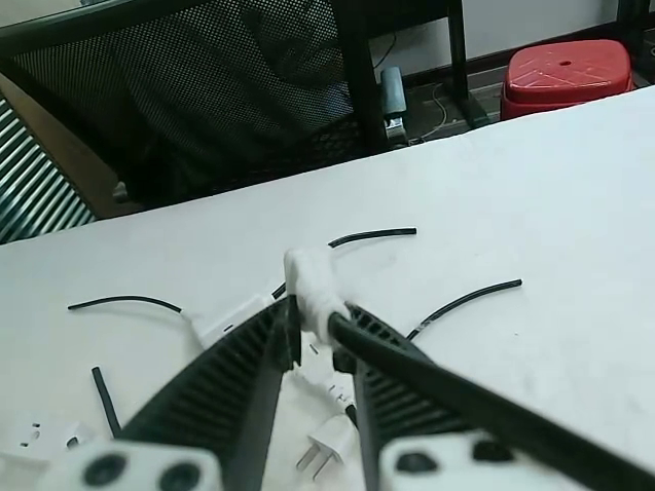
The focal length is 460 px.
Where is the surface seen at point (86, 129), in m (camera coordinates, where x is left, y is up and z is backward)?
(0.345, 0.166, -0.677)

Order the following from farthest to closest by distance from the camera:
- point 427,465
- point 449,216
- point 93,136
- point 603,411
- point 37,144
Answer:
point 37,144 > point 93,136 > point 449,216 > point 603,411 > point 427,465

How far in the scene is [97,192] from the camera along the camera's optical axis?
41.35 inches

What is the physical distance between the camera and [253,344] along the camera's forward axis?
4.44 inches

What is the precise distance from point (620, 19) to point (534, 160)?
1998 mm

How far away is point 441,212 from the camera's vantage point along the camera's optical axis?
14.26 inches

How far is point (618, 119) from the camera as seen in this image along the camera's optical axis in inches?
15.30

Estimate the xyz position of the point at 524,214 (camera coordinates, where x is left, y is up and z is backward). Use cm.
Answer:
(-14.5, 2.3, -33.8)

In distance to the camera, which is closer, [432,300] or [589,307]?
[589,307]

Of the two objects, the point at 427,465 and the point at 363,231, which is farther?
the point at 363,231

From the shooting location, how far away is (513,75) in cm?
116.2

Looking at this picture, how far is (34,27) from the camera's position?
0.532 m

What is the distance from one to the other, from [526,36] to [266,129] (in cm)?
164.7

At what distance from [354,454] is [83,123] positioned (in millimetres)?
622

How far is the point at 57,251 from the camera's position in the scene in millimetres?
472

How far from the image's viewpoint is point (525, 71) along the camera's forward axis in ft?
3.801

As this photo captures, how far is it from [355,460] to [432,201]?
21.1 centimetres

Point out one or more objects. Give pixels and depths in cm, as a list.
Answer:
- red stool [565, 67]: 112.5 cm
- loose white plug [328, 445]: 23.7 cm
